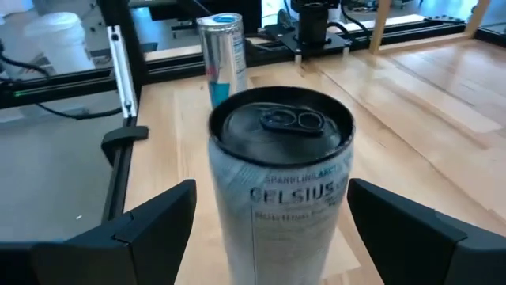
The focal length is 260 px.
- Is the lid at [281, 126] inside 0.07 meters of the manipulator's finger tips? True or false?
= True
